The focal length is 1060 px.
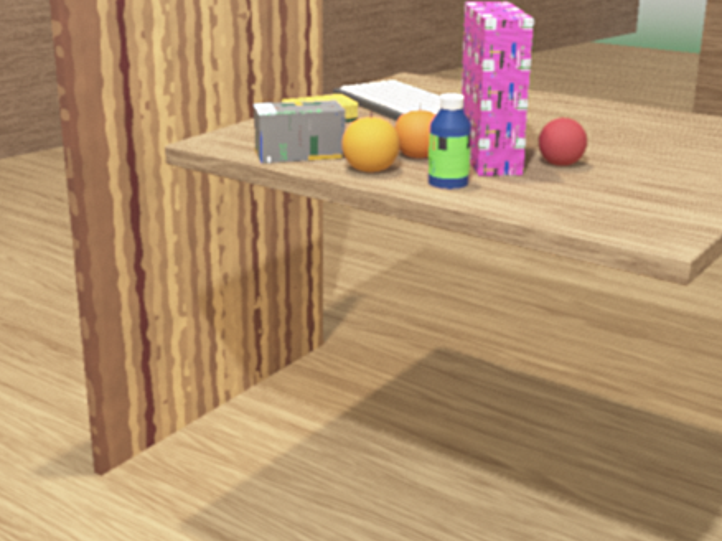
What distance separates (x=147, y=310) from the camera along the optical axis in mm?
1931

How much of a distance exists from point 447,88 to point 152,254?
61.9cm

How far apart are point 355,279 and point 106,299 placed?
1.061 metres

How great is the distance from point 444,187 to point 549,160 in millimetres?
180

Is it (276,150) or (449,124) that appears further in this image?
(276,150)

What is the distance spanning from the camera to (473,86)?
145.5 centimetres

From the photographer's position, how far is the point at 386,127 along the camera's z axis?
142.7 centimetres

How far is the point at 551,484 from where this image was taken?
1.936 metres

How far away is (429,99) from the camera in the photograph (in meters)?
1.788

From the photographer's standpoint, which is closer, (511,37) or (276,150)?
(511,37)

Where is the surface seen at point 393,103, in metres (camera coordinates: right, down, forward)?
(0.054, -0.279, 1.770)

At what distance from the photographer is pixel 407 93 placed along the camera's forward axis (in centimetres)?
183.4

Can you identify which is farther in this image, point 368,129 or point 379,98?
point 379,98

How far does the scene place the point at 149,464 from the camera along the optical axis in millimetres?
1969

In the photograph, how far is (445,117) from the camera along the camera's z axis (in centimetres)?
136.3

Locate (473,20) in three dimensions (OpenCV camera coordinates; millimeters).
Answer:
(153, -339, 1443)

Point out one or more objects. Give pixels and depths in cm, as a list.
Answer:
- bottle (449, 144): 136.7 cm
- box (299, 131): 148.8 cm
- ball (562, 141): 144.9 cm

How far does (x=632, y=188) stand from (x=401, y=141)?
1.051 ft
